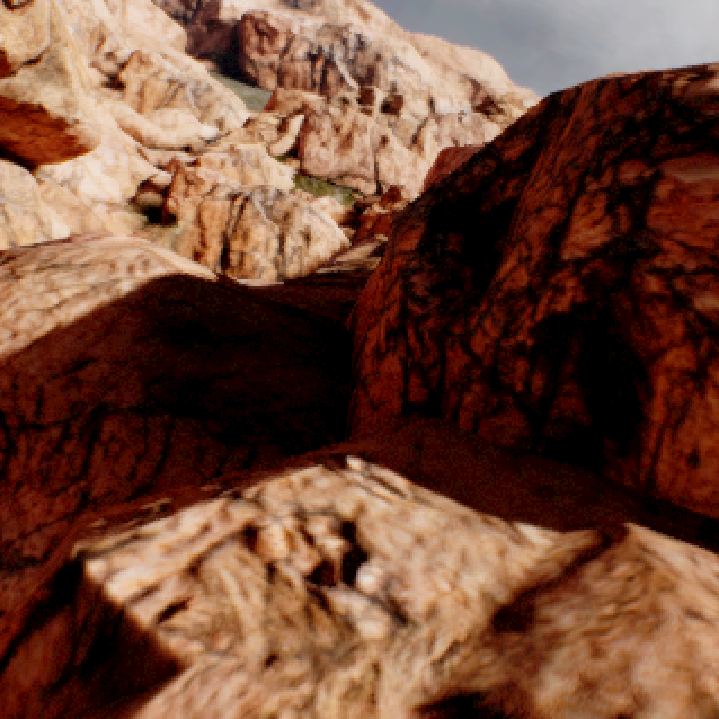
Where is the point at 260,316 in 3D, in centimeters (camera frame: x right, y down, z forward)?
(-232, -113, 1716)

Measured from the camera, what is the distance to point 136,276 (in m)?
16.2

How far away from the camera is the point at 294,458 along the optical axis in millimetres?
9922

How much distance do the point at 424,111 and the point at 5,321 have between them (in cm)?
5198

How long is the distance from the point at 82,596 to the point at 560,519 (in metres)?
4.57

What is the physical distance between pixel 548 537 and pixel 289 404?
7826 mm

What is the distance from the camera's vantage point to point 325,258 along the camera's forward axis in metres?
46.4

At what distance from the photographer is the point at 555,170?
1046cm

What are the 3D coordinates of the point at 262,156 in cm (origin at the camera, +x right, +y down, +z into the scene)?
(-740, -1569, 5351)

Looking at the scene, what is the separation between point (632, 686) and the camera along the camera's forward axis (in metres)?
5.01

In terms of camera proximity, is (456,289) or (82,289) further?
(82,289)

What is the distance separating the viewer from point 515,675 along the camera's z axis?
17.9 feet

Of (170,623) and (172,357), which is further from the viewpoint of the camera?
(172,357)

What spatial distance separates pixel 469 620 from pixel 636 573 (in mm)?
1444

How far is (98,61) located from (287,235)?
152 ft

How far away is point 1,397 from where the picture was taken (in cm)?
1404

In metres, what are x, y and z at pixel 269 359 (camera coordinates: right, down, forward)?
(-1.91, -0.12, 15.76)

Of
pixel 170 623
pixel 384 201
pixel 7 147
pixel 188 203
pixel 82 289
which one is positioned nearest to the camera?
pixel 170 623

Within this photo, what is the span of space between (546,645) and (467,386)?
465cm

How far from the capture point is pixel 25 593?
772 cm

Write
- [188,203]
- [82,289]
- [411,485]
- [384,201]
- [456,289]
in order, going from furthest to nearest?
[384,201] > [188,203] > [82,289] > [456,289] > [411,485]

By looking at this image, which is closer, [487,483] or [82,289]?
[487,483]

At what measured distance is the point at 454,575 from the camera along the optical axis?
22.3 ft
